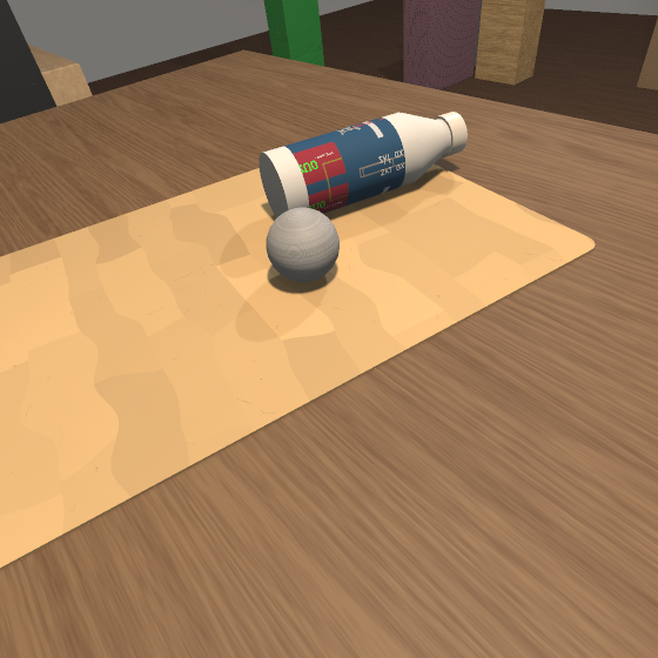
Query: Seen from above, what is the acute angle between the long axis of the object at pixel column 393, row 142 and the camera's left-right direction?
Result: approximately 26 degrees
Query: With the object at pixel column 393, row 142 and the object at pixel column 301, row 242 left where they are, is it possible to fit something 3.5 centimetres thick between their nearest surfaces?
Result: no
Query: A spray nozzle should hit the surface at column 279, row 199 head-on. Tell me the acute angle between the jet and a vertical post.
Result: approximately 90 degrees
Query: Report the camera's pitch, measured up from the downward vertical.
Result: approximately 47 degrees
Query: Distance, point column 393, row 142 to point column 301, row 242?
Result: approximately 11.9 centimetres
